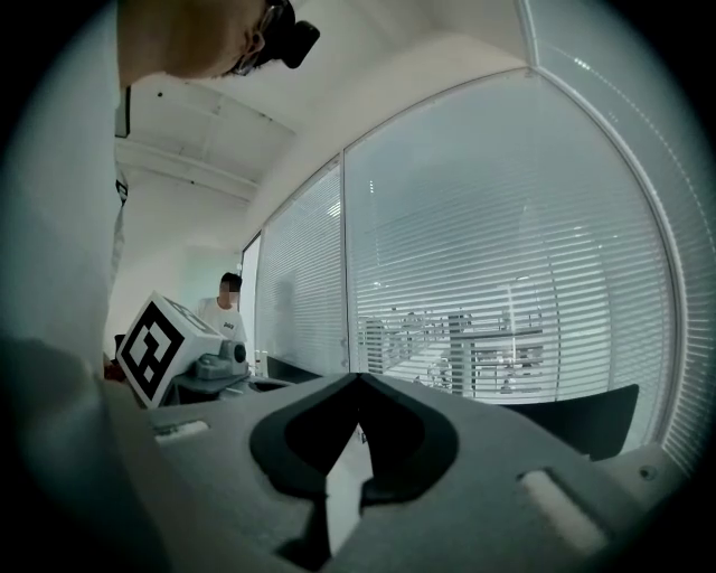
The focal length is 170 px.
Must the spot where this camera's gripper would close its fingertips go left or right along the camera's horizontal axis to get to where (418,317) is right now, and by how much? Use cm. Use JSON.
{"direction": "right", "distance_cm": 20.1}

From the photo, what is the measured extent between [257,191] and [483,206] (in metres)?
2.71

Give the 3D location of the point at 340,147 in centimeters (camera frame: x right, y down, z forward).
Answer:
(-12.3, -91.7, 92.3)

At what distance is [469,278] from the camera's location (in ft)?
1.46

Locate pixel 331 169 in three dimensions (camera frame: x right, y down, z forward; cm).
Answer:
(-17.9, -76.1, 96.3)

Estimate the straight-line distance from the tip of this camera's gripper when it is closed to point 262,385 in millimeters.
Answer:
99

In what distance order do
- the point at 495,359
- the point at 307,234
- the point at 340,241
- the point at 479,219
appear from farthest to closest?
the point at 307,234, the point at 340,241, the point at 479,219, the point at 495,359

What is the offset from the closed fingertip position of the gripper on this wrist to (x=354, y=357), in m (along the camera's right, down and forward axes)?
(-0.015, 0.239, 0.562)

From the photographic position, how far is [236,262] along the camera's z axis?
6.742ft

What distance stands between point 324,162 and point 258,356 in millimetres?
1629

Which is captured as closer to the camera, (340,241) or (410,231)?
(410,231)

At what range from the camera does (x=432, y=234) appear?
1.745ft

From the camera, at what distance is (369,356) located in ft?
2.05

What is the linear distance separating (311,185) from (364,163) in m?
0.50

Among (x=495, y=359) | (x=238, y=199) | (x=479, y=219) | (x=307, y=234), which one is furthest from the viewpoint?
(x=238, y=199)

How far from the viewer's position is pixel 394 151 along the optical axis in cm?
67.0

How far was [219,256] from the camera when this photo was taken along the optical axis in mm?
1939

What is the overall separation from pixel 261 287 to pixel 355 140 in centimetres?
135.9

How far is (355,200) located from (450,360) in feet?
2.58

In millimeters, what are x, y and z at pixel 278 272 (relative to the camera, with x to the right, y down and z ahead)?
(-614, -108, 1204)

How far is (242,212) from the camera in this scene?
88.22 inches

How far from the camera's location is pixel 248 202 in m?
2.27

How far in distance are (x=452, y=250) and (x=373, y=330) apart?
1.306ft

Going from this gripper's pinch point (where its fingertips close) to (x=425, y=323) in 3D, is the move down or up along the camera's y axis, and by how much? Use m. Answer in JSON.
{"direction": "down", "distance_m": 0.066}

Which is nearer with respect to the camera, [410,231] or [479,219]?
[479,219]

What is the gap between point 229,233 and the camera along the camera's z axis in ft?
6.79

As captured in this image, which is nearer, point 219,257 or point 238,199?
point 219,257
